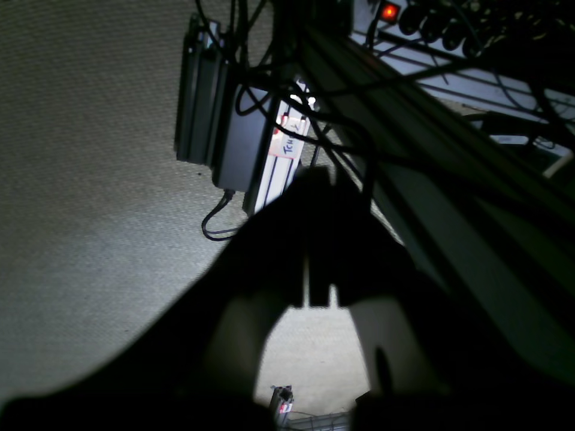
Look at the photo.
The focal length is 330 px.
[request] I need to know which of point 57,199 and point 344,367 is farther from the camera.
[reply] Point 344,367.
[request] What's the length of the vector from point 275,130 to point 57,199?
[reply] About 464mm.
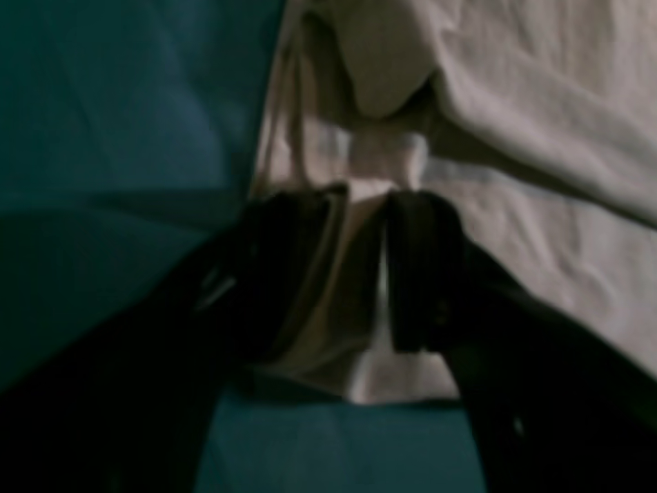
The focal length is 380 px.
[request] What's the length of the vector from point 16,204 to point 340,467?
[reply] About 117mm.
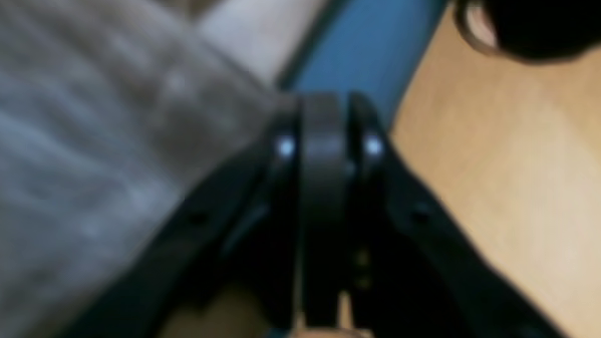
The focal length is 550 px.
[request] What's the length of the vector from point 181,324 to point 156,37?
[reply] About 120mm.
